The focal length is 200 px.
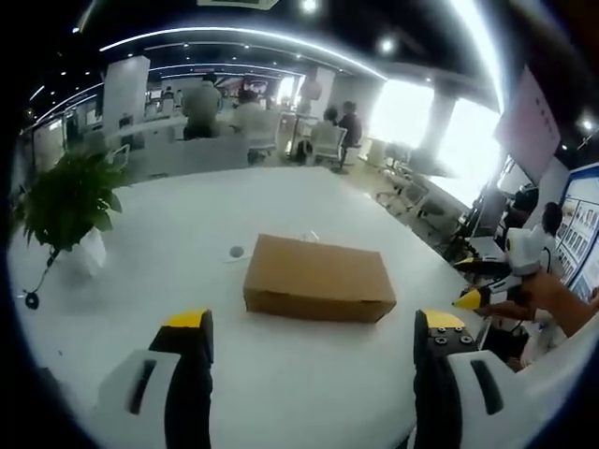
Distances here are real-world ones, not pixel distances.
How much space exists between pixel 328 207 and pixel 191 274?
572mm

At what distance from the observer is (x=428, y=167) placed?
12.289ft

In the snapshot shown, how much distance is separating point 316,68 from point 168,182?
5.339 m

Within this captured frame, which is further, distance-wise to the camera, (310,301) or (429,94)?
(429,94)

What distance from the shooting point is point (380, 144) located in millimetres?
4355

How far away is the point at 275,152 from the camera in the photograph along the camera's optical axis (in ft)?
11.599

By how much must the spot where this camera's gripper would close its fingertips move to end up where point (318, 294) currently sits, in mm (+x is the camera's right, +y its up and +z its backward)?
(19, -70, -218)

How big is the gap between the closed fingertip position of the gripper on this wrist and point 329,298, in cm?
23.2

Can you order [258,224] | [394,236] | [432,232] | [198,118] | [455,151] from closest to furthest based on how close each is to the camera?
1. [258,224]
2. [394,236]
3. [198,118]
4. [432,232]
5. [455,151]

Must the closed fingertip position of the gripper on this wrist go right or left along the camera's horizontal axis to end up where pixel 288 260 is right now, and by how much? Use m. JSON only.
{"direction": "left", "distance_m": 0.040}

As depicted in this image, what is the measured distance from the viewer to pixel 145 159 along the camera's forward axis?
91.8 cm

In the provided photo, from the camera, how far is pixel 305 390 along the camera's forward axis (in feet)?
0.847

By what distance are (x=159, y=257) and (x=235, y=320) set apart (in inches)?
10.83

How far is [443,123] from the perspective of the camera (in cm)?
321.2

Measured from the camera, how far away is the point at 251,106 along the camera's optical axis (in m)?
2.039

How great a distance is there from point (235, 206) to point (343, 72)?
19.241ft

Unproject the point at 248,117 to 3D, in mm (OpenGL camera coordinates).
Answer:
(-751, 1348, -2076)

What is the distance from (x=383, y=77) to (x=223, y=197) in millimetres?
5471

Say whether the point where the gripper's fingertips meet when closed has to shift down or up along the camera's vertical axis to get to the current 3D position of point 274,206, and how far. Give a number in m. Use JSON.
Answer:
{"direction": "up", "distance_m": 0.129}

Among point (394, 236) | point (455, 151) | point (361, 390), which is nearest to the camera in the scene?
point (361, 390)

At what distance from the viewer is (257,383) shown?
0.252 m

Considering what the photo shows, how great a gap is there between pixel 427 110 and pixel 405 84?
3.104ft

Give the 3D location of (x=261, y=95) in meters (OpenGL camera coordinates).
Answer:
(-0.818, 2.236, -2.756)

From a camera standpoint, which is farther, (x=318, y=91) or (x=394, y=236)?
(x=318, y=91)

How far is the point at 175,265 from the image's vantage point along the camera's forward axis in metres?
0.407

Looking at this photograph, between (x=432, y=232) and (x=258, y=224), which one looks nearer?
(x=258, y=224)

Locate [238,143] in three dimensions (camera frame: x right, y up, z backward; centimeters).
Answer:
(-37.5, 43.9, -92.4)
